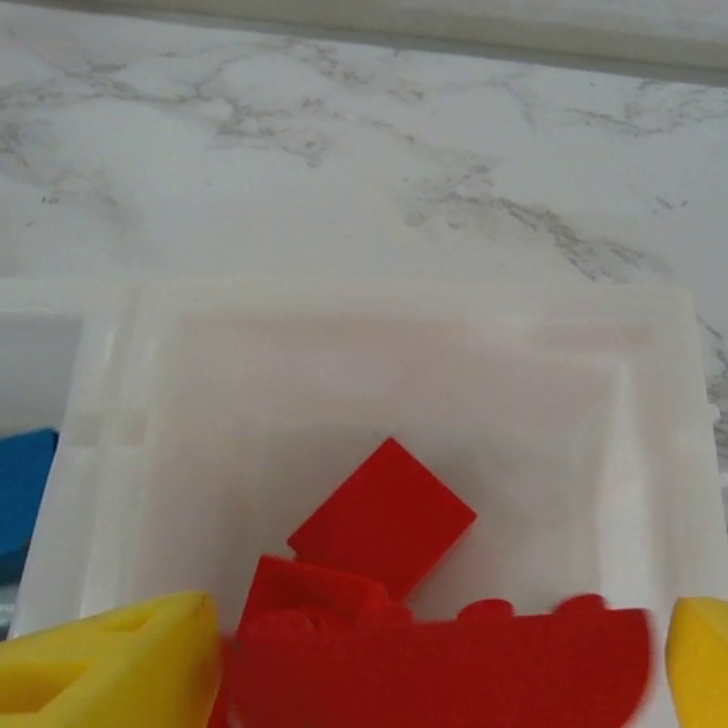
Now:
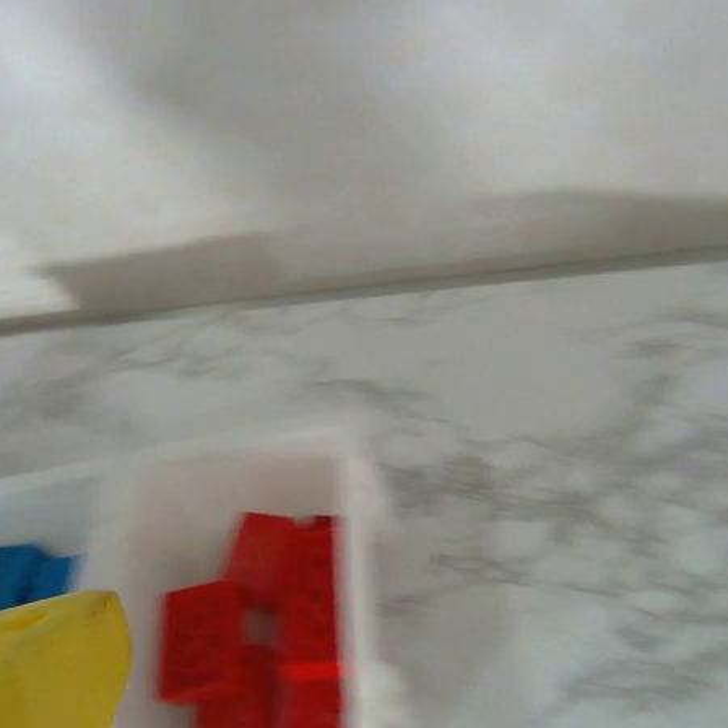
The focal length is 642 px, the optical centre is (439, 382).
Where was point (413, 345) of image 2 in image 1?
[629, 167]
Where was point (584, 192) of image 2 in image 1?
out of view
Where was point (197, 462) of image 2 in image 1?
[314, 330]
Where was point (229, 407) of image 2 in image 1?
[303, 206]
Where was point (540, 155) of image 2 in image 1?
out of view
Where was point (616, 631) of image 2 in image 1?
out of view
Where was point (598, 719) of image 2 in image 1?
out of view
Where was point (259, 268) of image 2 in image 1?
out of view
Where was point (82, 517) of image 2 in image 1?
[35, 384]
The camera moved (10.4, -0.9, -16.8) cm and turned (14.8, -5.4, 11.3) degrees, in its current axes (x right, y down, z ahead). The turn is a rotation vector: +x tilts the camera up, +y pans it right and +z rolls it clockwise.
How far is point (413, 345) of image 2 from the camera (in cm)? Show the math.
Match in image 1: (629, 167)
Lens distortion: small
Corrected for the turn = (629, 167) rotated by (-14.8, 5.4, -11.3) degrees = (654, 299)
Shift in x = 654 - 413 = 241 px
Pixels from centre = 654 - 439 = 215 px
Depth = (focal length * move right - pixels from centre * move ahead) / shift = (642 * 10.4 - 215 * (-16.8)) / 241 = (6676.8 - (-3612)) / 241 = 10288.8 / 241 = 42.7 cm
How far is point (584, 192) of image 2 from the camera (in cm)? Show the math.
Match in image 1: out of view, so can't triangulate
Depth ~ 40.9 cm
